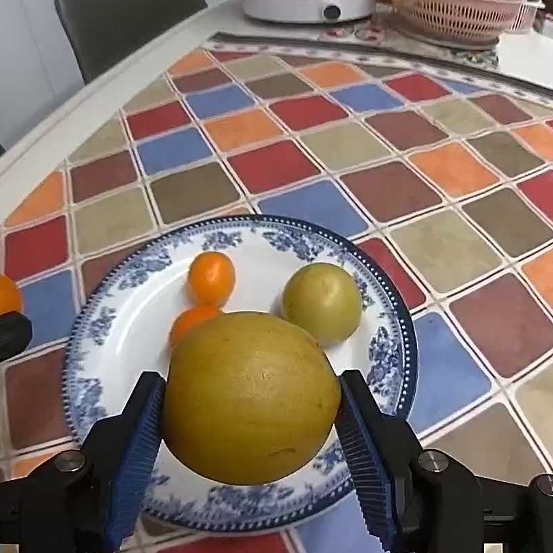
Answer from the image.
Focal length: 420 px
[request] How wide is the large yellow-green fruit at (x=252, y=396) from the gripper's point of view?
[reply] 4.4 centimeters
[request] What's the z-distance of the green fruit at (x=321, y=298) from the camera?
[reply] 23.0 centimeters
[request] From this vantage point, how far off is the large yellow-green fruit at (x=252, y=396)?
[reply] 9.8 centimeters
